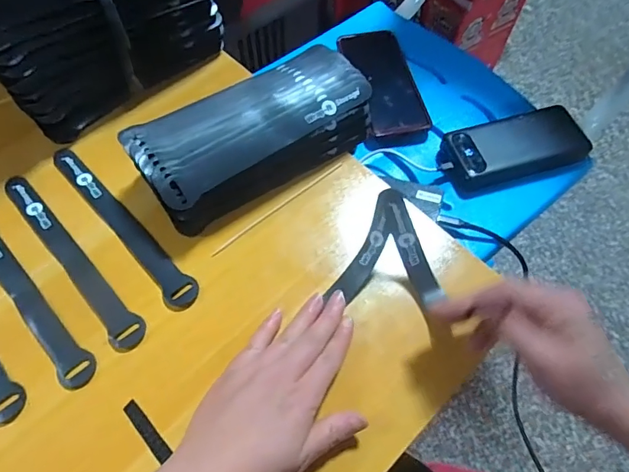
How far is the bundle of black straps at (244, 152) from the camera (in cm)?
40.6
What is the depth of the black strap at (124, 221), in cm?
39.3
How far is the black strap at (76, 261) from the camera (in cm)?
37.8
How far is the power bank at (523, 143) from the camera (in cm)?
53.2
